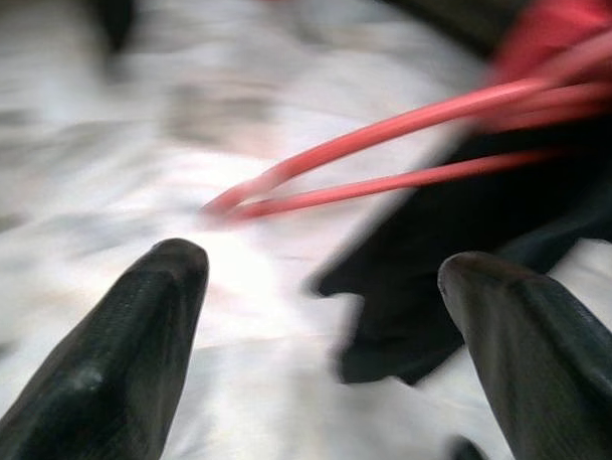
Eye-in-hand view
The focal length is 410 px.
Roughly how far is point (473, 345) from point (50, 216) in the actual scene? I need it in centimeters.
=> 104.0 centimeters
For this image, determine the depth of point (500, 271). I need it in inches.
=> 3.2 inches
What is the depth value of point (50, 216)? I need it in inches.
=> 36.3 inches
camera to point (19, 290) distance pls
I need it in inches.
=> 33.4 inches
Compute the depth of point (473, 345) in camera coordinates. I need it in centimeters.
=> 8.8 centimeters
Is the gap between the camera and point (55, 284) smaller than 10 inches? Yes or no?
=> no
